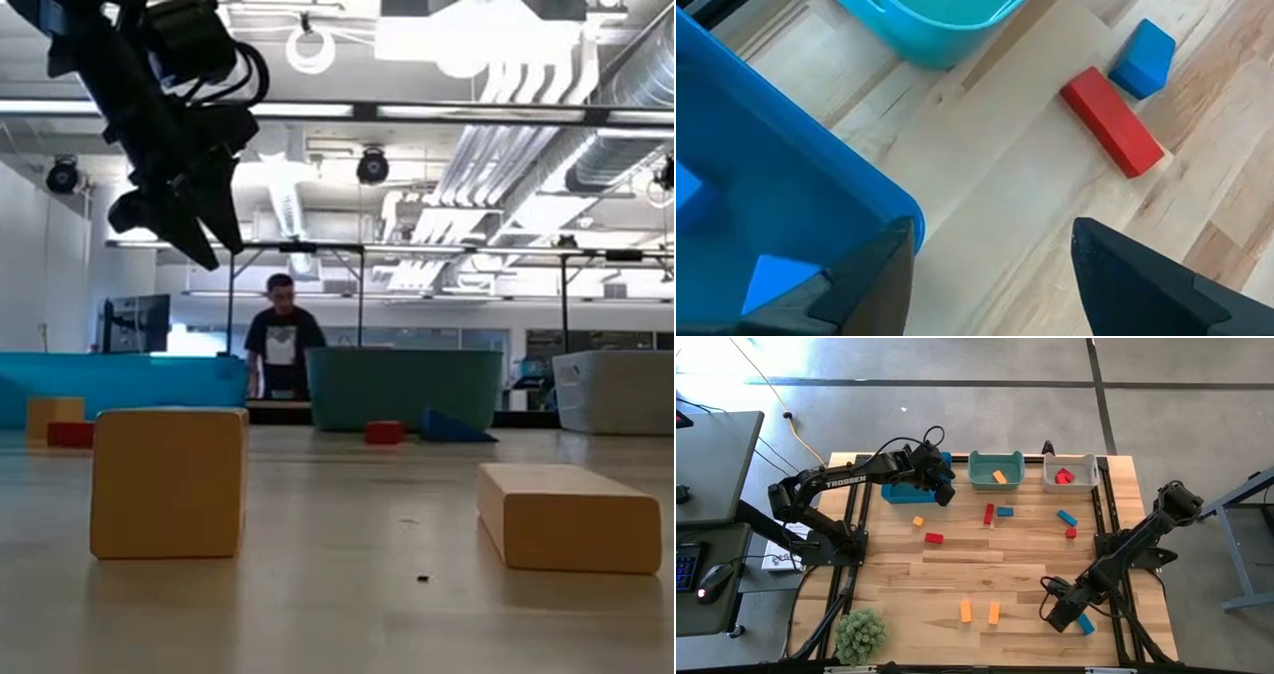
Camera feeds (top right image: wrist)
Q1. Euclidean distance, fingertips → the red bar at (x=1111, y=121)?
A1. Around 19.4cm to the red bar at (x=1111, y=121).

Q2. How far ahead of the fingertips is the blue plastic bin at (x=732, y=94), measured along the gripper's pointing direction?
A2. 15.1cm forward.

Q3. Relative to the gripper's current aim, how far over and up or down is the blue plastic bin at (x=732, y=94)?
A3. Move the gripper 14.3cm left and 0.9cm up.

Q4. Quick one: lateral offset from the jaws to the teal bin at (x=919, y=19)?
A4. Estimate: 3.0cm left.

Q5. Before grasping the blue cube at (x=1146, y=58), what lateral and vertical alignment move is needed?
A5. 11.2cm right and 2.4cm up, roughly.

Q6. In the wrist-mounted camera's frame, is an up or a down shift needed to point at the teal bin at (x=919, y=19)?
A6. Looks like up.

